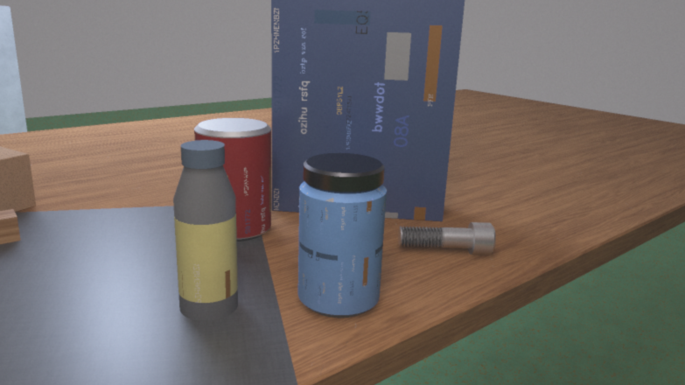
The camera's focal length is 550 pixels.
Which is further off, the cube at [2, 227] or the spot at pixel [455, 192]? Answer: The spot at pixel [455, 192]
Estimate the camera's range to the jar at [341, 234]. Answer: 38.8 centimetres
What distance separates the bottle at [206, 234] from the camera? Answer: 38.2 centimetres
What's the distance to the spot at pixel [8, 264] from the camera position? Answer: 47.4 centimetres
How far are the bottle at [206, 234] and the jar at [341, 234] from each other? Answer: 9.5 centimetres
